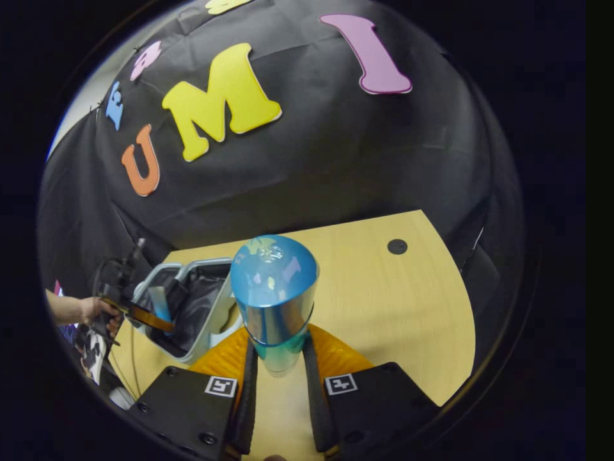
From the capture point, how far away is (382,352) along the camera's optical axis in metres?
0.247

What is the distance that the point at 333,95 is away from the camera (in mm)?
346

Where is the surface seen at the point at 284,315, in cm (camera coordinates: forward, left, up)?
(6.9, 0.7, -3.6)

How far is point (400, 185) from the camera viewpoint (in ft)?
1.554

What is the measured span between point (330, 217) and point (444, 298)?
15.01 inches

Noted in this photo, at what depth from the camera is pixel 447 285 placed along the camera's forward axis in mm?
305

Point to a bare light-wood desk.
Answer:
(393,301)

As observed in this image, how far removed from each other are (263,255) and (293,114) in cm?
44.3

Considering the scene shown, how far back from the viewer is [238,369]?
2.98 inches

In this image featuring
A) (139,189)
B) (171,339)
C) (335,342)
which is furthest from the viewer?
(139,189)

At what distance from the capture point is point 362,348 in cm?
26.5

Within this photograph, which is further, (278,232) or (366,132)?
(278,232)

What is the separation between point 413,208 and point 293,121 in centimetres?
40.0

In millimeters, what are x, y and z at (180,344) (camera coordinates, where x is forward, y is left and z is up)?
(312, 265, -286)

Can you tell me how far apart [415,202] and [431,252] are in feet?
0.584

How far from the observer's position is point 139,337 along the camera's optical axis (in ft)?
1.198

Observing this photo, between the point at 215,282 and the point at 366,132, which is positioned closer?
the point at 366,132

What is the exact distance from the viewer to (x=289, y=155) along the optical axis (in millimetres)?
461
